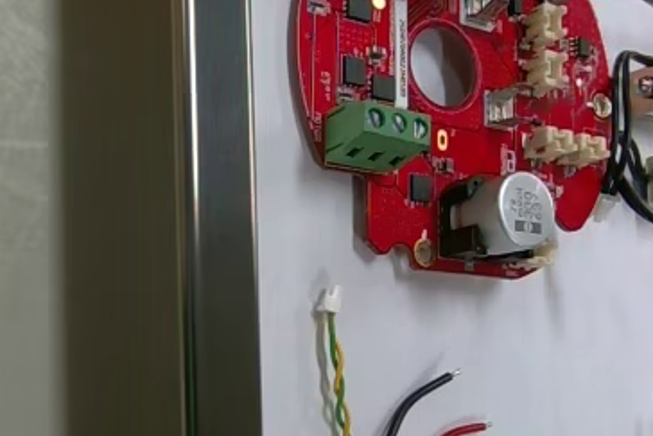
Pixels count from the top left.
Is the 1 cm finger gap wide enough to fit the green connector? no
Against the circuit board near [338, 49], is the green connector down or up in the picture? down
